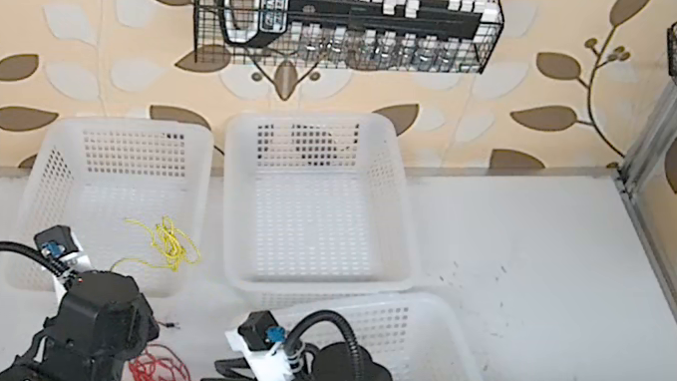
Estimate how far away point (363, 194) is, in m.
1.18
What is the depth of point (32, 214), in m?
1.06
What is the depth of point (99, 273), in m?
0.64
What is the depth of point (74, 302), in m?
0.59
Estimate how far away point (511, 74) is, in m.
1.11
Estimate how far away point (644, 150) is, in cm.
118.7
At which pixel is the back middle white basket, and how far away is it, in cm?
(315, 205), 118.4 cm
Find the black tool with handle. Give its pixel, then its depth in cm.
(260, 5), 85.6 cm
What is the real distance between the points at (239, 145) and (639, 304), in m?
0.64
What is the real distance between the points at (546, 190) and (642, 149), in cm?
15.7
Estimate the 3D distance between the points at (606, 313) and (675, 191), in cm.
26.7
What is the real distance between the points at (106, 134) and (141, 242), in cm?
38.4
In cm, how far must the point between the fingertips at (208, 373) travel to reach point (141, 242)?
16.6
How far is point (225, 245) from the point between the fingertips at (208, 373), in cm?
22.9
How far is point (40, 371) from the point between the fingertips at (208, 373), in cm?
23.9
